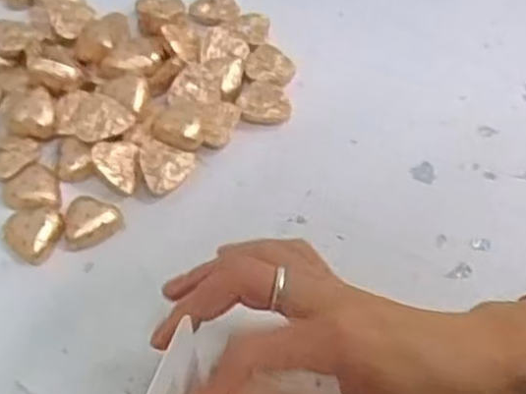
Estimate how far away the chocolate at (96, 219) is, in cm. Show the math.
Edge pixels: (63, 223), (123, 223)
Real size ≈ 3.4 cm
Size in the image = 123 - 63 = 60 px
Focal length ≈ 790 px
Depth = focal length × real size / size in the image = 790 × 3.4 / 60 = 44.8 cm
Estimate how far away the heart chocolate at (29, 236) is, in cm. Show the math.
Edge pixels: (1, 230), (62, 230)
Real size ≈ 3.4 cm
Size in the image = 62 - 1 = 61 px
Depth = focal length × real size / size in the image = 790 × 3.4 / 61 = 44.0 cm
